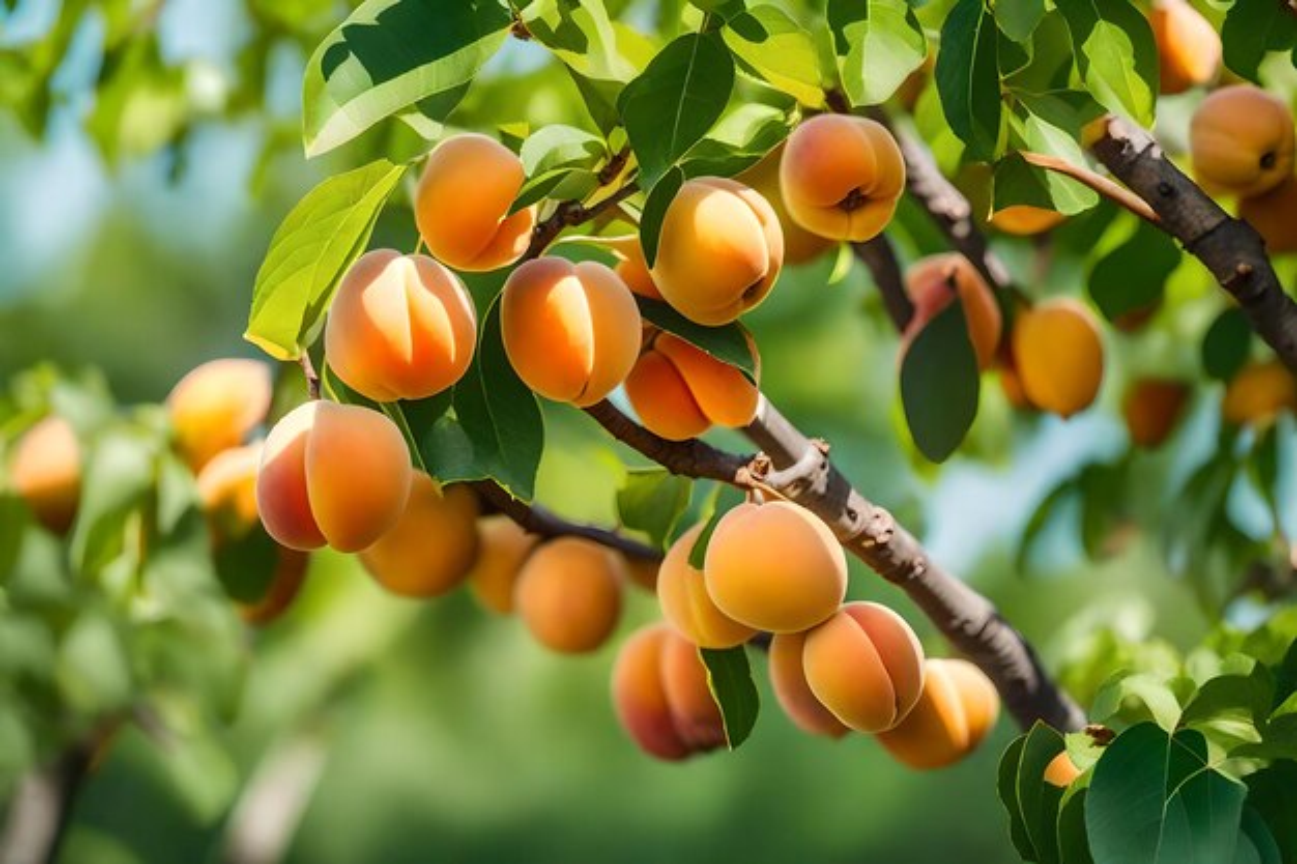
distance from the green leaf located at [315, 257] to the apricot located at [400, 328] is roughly 52 millimetres
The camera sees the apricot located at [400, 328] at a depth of 885 millimetres.
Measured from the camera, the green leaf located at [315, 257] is 922 millimetres away.
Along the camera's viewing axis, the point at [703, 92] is 897 millimetres out.
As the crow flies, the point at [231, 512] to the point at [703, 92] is 397 millimetres.
